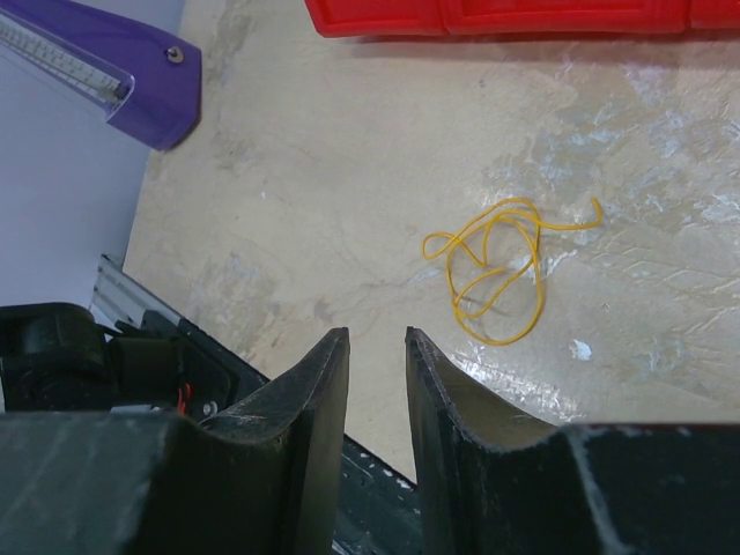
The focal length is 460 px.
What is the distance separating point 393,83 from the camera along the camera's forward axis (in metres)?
0.32

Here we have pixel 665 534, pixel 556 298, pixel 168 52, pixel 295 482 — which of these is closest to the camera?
pixel 665 534

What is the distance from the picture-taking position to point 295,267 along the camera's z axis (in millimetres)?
363

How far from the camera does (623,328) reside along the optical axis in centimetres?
20.5

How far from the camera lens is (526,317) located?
0.23 meters

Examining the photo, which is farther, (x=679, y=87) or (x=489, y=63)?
(x=489, y=63)

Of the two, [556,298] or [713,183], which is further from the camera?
[556,298]

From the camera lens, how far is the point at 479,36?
0.899 feet

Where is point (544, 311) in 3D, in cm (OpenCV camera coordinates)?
(8.3, 1.4, 22.9)

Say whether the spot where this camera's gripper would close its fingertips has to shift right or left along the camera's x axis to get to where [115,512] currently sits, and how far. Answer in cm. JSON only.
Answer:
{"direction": "left", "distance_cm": 1.6}

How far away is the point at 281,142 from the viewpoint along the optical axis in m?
0.40

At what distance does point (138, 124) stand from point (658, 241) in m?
0.51

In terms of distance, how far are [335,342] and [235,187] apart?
14.01 inches

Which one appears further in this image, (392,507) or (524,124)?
(392,507)

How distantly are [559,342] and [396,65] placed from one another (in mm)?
219

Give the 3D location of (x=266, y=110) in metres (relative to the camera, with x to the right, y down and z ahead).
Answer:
(-0.104, -0.161, 0.419)

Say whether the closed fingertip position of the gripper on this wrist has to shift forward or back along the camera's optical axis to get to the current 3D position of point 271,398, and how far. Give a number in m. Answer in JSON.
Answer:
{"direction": "back", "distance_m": 0.062}

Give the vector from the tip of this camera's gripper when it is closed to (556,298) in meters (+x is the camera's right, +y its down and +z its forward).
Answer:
(0.090, -0.011, 0.077)

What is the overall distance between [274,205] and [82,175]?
37.4cm

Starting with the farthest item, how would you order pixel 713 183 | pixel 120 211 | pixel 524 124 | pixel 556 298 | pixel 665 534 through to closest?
pixel 120 211 > pixel 524 124 > pixel 556 298 > pixel 713 183 > pixel 665 534

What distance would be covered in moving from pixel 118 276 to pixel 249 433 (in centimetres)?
62.9

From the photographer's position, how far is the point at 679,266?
0.634ft

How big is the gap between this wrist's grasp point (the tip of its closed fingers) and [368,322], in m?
0.16

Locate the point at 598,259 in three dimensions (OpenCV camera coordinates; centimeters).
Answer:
(10.4, -1.2, 21.5)

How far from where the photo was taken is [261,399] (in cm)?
8.6

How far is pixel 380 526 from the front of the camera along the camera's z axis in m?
0.28

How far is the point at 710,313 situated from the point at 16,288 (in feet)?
2.38
